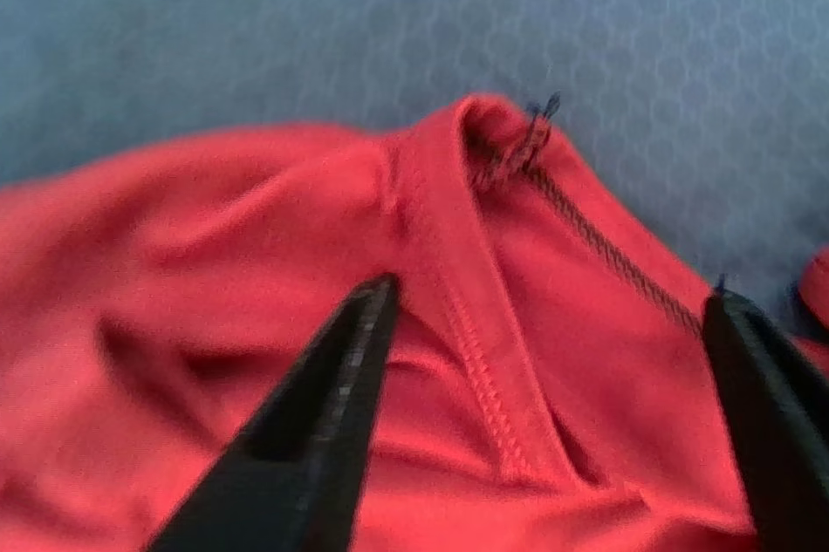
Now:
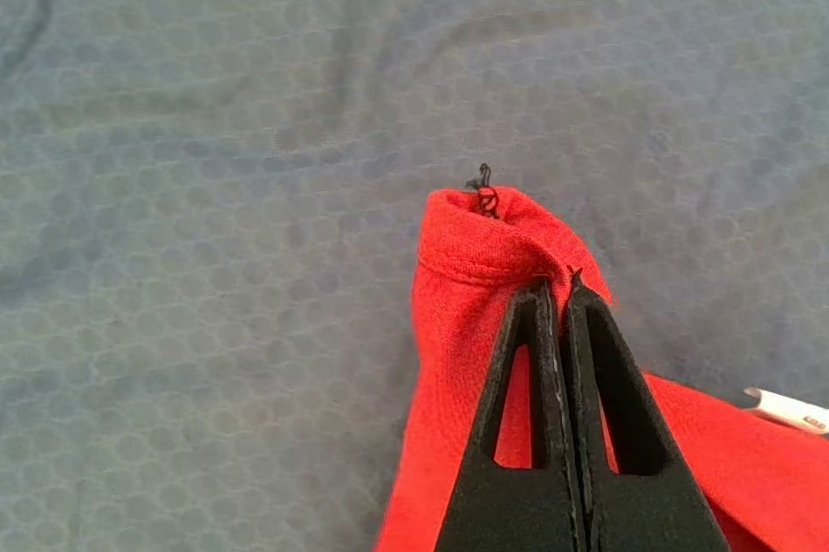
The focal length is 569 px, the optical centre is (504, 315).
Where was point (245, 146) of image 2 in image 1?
out of view
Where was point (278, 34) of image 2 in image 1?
out of view
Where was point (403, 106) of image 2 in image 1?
out of view
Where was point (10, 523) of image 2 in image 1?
out of view
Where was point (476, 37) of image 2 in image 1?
out of view
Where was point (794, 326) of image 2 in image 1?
out of view
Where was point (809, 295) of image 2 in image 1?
out of view
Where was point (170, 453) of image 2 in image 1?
out of view
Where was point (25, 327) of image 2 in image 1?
out of view
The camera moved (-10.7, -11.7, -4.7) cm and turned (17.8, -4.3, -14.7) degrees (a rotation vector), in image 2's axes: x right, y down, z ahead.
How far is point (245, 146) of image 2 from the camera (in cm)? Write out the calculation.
Match in image 1: out of view, so can't triangulate
Depth: about 16.2 cm
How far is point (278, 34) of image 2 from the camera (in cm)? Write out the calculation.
Match in image 1: out of view, so can't triangulate
Depth: about 16.3 cm
